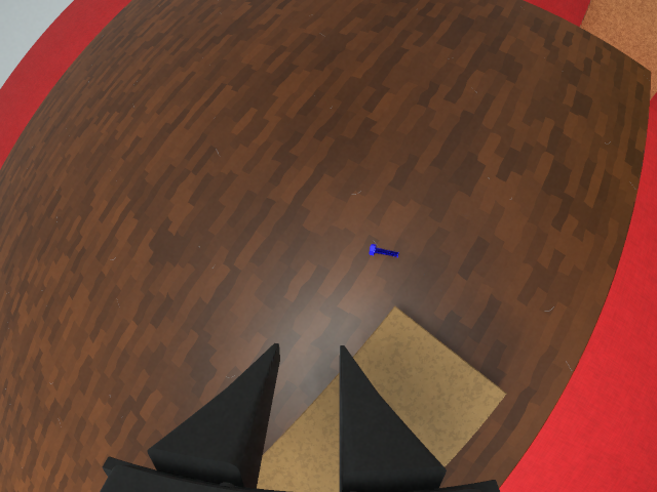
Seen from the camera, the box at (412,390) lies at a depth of twenty-one centimetres.
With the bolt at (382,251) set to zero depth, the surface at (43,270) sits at eight centimetres.
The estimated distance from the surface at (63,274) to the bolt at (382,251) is thirty-seven centimetres.
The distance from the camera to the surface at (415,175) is twenty-seven centimetres.
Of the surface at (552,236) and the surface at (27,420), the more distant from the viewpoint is the surface at (27,420).
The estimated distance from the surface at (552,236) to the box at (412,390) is seventeen centimetres.
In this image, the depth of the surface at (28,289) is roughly thirty-four centimetres.
